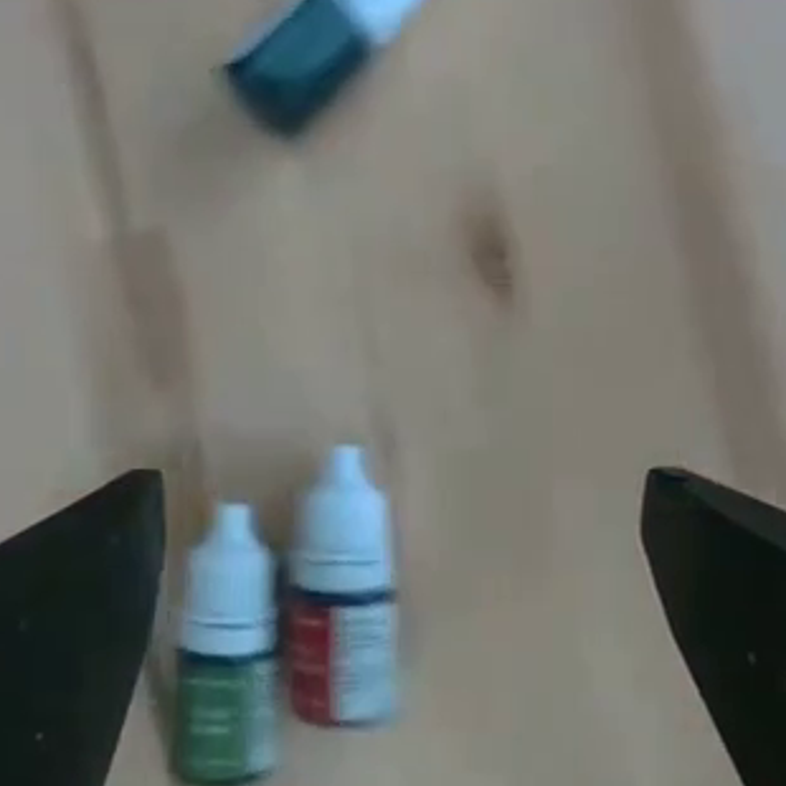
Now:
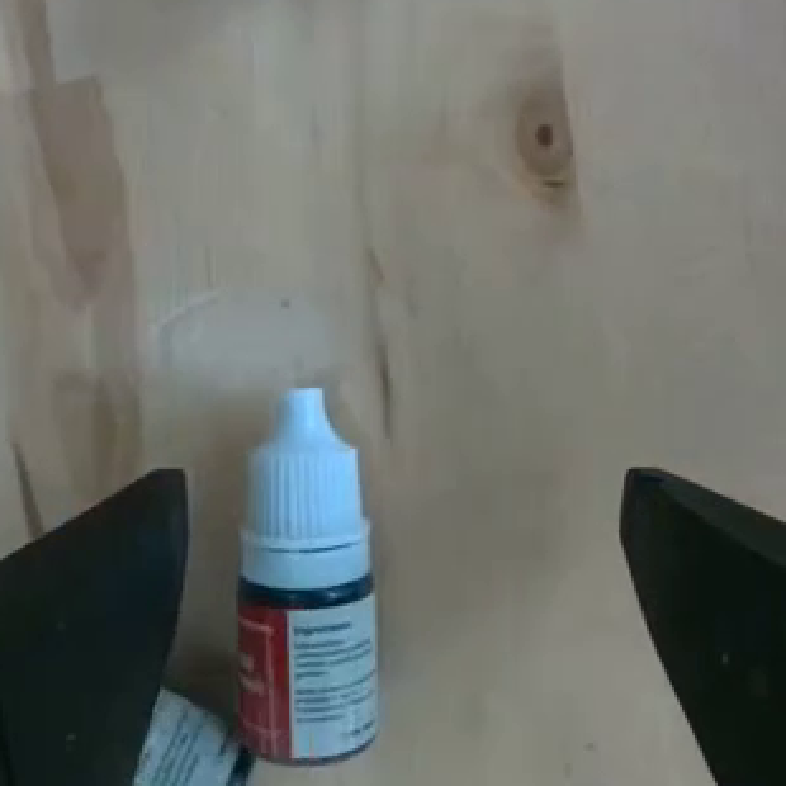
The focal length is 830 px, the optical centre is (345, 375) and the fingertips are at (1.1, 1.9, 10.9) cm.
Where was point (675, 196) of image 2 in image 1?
[596, 289]
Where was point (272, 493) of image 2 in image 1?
[321, 522]
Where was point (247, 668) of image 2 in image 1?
[302, 654]
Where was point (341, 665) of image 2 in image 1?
[371, 649]
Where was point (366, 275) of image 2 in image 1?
[366, 356]
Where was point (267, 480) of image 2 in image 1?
[316, 513]
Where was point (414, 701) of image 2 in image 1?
[432, 681]
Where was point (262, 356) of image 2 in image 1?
[297, 419]
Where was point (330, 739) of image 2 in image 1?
[365, 706]
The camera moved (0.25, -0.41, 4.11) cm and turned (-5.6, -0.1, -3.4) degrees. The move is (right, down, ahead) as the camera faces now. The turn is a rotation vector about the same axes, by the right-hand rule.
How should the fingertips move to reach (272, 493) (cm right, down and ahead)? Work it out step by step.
Match in image 1: (321, 522)
Lens distortion: small
With the camera's turn undone = (321, 522) rotated by (5.6, 0.1, 3.4) degrees = (317, 438)
Shift in y = 438 - 493 = -55 px
Pixels from centre = 438 - 375 = 63 px
Depth = (focal length * move down - pixels from centre * move ahead) / shift = (830 * (-0.41) - 63 * 4.11) / (-55) = (-340.3 - 258.93) / (-55) = -599.23 / (-55) = 10.9 cm
Right of the camera = (x - centre x) * depth / focal length = (272 - 345) * 10.9 / 830 = -1.0 cm
Down from the camera = (y - centre y) * depth / focal length = (493 - 375) * 10.9 / 830 = 1.5 cm
Offset = (right, down, depth) - fingertips = (-1.0, 1.5, 10.9) - (1.1, 1.9, 10.9) = (-2.1, -0.4, 0.0) cm
Is that point where the fingertips would close? maybe
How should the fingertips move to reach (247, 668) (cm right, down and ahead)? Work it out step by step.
Match in image 1: (302, 654)
Lens distortion: small
With the camera's turn undone = (302, 654) rotated by (5.6, 0.1, 3.4) degrees = (291, 563)
Shift in y = 563 - 668 = -105 px
Pixels from centre = 563 - 375 = 188 px
Depth = (focal length * move down - pixels from centre * move ahead) / shift = (830 * (-0.41) - 188 * 4.11) / (-105) = (-340.3 - 772.68) / (-105) = -1112.98 / (-105) = 10.6 cm
Right of the camera = (x - centre x) * depth / focal length = (247 - 345) * 10.6 / 830 = -1.3 cm
Down from the camera = (y - centre y) * depth / focal length = (668 - 375) * 10.6 / 830 = 3.7 cm
Offset = (right, down, depth) - fingertips = (-1.3, 3.7, 10.6) - (1.1, 1.9, 10.9) = (-2.4, 1.8, -0.3) cm
Is that point where the fingertips would close? maybe
